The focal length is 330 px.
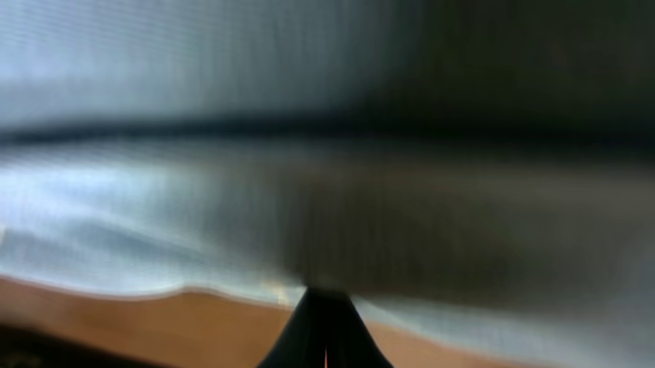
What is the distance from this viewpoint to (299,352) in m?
0.059
